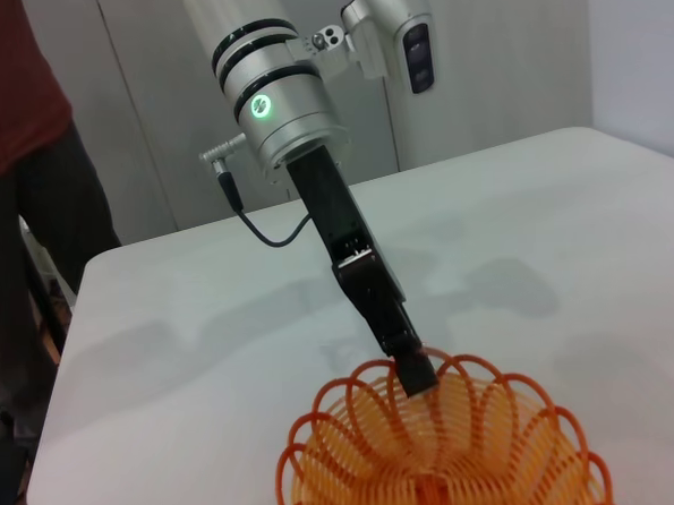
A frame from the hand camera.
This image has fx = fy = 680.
measured distance the basket at (450, 458) to the point at (540, 493): 0.051 m.
more distant of the basket at (450, 458) / the point at (406, 292): The point at (406, 292).
camera range gap the point at (511, 19) over the point at (540, 493): 0.872 m.
